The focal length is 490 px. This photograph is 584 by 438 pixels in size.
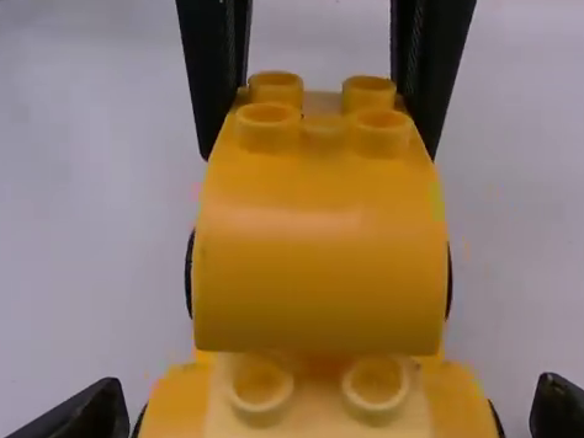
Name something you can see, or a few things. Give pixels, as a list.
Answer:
- wheels [450,284]

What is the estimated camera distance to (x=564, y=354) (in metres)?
0.114

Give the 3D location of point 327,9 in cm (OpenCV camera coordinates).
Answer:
(2.4, -14.0, 32.3)

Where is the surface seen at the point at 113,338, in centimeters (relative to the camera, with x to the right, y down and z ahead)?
(-4.6, 3.1, 12.8)

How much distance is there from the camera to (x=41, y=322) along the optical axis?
0.134 m

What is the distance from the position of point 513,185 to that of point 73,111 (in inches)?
7.51

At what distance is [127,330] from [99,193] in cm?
6.6

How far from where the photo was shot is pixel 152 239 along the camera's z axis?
157mm

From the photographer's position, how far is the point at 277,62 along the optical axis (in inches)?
10.22

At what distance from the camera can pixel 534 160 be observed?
178mm

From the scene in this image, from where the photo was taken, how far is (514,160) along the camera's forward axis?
17.9cm

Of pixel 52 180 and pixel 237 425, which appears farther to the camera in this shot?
pixel 52 180

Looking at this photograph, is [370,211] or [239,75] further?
[239,75]

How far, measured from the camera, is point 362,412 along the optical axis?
0.205ft

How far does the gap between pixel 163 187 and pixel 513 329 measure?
0.408 feet

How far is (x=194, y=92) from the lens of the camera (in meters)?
0.086

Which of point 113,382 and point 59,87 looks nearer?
point 113,382
